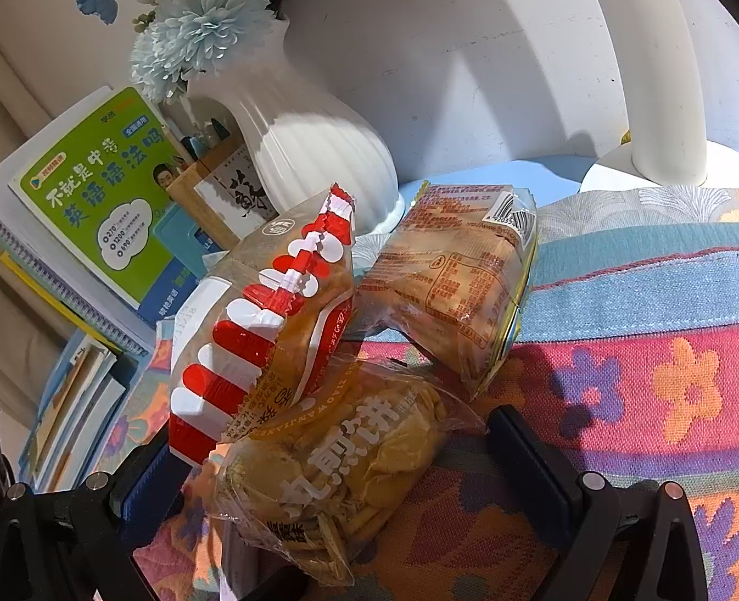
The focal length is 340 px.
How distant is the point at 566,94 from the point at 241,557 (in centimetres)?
31.2

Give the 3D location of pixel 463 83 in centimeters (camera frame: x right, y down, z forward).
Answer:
(6.7, -14.9, 19.2)

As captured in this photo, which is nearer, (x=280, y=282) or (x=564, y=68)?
(x=280, y=282)

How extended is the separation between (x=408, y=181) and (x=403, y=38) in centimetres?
12.5

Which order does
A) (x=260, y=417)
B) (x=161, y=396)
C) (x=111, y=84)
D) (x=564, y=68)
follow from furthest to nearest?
(x=111, y=84) → (x=161, y=396) → (x=564, y=68) → (x=260, y=417)

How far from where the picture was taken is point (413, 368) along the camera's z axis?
13.8 cm

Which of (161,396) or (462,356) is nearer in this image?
(462,356)

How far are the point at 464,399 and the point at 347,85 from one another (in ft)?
0.762

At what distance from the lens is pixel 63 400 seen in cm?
28.9

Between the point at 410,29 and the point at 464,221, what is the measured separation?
0.525ft

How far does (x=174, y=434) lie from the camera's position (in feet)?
0.235

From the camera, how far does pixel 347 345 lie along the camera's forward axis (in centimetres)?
16.8

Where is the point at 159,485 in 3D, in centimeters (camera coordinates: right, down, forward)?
(-5.4, 4.9, 6.6)

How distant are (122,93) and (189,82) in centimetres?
21.5

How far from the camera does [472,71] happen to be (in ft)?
0.596

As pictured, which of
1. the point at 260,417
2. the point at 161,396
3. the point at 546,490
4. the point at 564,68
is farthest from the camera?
the point at 161,396

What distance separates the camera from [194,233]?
0.342 meters

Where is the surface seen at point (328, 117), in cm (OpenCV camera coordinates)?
(-2.3, -11.2, 18.4)

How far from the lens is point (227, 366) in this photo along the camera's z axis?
0.246ft

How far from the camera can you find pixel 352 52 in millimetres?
197

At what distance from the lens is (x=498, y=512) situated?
0.275 feet

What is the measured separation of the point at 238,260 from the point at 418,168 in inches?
8.08

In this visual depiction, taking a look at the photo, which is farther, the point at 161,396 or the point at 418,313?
the point at 161,396
